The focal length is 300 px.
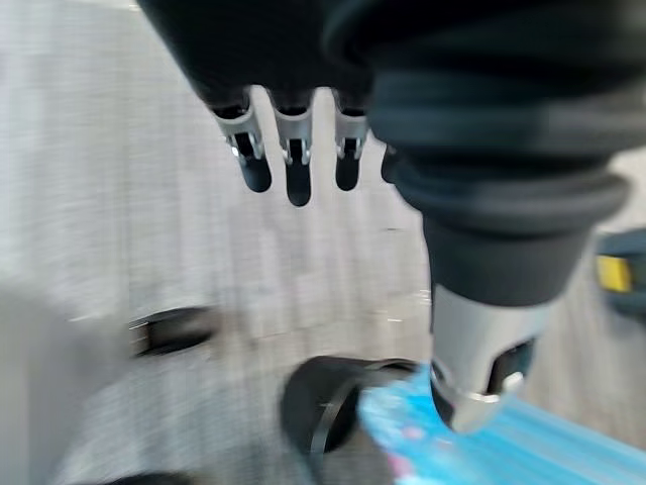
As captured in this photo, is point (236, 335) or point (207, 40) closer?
point (207, 40)

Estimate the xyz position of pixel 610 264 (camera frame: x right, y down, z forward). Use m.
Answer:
(0.979, 0.048, 1.068)

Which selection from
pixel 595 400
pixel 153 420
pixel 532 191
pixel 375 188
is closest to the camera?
pixel 532 191

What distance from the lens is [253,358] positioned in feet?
1.816

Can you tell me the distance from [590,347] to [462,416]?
4.638ft

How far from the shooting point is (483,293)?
2.42 inches

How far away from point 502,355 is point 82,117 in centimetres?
69.3

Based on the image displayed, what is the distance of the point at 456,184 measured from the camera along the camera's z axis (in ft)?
0.173

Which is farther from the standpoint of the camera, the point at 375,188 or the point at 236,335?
the point at 375,188

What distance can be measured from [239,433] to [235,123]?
0.546 metres

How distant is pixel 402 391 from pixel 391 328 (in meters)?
0.382

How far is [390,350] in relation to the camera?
2.252 ft

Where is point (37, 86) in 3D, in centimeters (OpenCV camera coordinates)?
(-49.0, -27.3, 49.8)

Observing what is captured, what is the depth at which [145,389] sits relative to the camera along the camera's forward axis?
0.474 metres

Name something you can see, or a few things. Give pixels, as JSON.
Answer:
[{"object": "small bin", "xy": [321, 403]}, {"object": "bag", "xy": [504, 450]}]

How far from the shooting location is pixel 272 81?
7.7 centimetres

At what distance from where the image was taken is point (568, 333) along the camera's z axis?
3.494ft

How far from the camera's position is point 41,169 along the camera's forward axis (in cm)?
48.0
